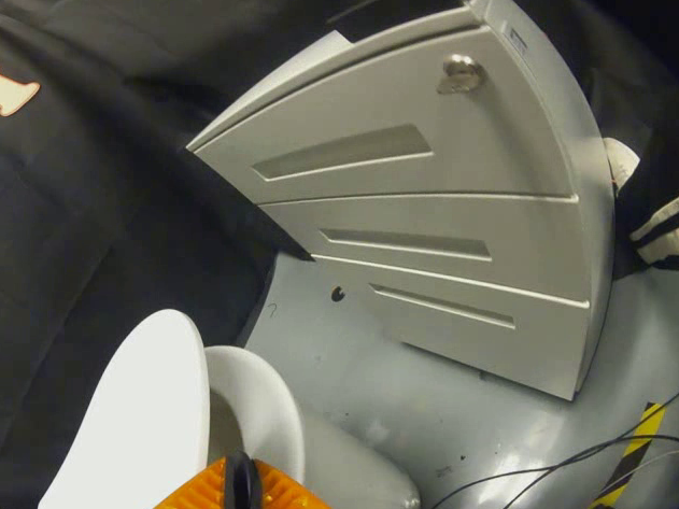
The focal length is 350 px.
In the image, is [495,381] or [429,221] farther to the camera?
[495,381]

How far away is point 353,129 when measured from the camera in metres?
0.230

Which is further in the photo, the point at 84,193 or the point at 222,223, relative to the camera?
the point at 222,223

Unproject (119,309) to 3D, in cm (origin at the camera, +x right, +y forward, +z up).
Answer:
(-58.1, 79.9, -15.4)

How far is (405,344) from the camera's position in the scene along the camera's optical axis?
2.229ft

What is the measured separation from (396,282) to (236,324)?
0.810m

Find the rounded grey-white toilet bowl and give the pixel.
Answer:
[361,483]

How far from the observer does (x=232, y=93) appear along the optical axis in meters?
0.866

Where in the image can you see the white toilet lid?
(135, 440)

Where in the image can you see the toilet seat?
[258,413]

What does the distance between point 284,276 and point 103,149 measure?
27.94 inches

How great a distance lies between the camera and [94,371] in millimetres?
713

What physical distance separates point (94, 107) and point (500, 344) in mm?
1193

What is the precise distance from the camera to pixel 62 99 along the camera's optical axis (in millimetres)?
730

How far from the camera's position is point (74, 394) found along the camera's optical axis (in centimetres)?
65.8

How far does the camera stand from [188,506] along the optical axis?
0.077m

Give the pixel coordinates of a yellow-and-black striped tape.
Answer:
(604, 498)

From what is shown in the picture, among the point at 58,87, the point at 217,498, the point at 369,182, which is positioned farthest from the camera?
the point at 58,87

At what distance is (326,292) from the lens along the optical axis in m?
0.909

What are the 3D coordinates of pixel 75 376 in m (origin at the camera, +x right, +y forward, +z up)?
(-0.673, 0.672, -0.346)

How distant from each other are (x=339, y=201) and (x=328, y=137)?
0.312 ft

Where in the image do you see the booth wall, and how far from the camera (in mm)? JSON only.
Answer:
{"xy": [0, 268], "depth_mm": 575}

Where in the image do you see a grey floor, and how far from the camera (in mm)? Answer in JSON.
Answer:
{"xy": [463, 419], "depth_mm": 513}
